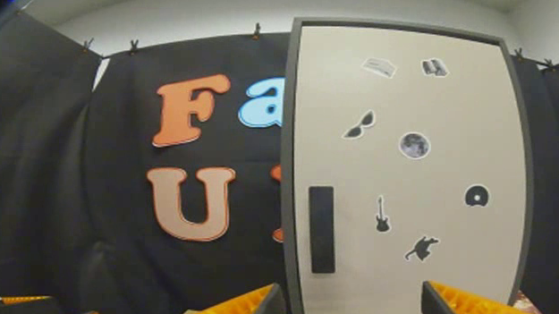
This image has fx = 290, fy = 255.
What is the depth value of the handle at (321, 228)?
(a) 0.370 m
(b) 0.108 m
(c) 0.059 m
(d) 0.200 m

(a)

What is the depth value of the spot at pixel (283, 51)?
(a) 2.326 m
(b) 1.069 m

(b)

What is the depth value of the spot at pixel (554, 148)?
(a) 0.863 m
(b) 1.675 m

(a)

